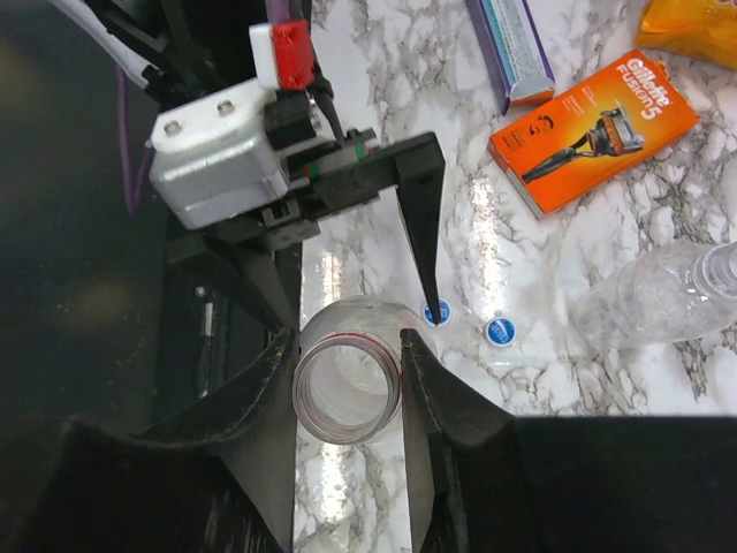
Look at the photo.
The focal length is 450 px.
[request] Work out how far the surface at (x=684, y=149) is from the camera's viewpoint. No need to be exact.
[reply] 18 in
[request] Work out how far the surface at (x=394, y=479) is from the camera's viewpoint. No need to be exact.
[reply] 17 in
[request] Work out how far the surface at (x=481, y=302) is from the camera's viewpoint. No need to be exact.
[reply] 18 in
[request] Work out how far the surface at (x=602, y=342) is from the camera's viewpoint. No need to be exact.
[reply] 16 in
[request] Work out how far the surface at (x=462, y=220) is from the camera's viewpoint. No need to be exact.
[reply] 19 in
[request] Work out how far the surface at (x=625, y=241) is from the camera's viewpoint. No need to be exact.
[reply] 17 in
